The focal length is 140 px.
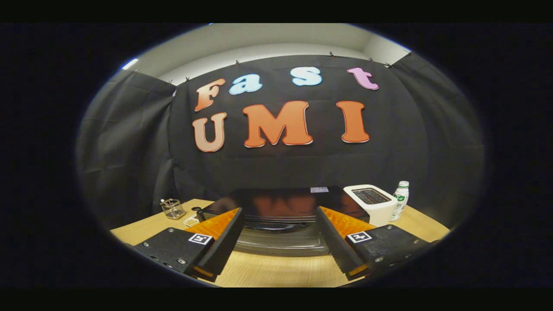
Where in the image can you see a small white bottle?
[401,199]

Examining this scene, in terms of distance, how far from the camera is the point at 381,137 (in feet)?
2.221

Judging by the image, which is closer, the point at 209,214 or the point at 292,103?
the point at 209,214

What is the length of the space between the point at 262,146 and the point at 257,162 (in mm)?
107

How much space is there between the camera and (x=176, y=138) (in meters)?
0.821

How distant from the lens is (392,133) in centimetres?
65.8

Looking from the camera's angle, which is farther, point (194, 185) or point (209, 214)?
point (194, 185)

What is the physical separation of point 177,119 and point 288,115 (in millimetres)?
828

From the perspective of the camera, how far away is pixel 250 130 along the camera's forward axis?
776mm

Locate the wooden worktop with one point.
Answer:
(276,272)

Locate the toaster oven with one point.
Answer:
[281, 205]

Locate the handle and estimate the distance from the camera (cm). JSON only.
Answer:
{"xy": [276, 225], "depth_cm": 23.5}

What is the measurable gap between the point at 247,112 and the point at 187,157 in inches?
21.95

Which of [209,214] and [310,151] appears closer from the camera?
[209,214]

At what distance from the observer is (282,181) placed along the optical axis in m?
0.789

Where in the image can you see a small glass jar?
(173, 208)

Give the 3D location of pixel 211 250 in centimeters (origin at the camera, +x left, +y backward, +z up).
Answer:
(4.6, -6.7, -6.9)

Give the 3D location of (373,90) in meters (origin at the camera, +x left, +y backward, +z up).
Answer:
(-0.597, -0.644, 0.523)

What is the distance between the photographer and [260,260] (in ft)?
0.813

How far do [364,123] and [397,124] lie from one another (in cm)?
26.6

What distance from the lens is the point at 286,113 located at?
0.739m

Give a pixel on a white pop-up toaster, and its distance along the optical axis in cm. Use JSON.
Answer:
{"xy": [371, 203], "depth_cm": 32.5}

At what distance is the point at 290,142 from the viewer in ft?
2.482
